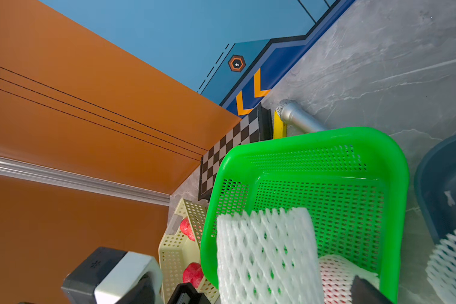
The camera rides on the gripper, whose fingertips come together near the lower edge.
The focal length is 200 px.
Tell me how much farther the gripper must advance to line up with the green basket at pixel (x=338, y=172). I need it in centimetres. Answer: Approx. 24.5 centimetres.
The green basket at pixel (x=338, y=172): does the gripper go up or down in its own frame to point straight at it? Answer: Down.
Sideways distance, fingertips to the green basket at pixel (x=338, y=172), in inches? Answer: 5.6 inches right.
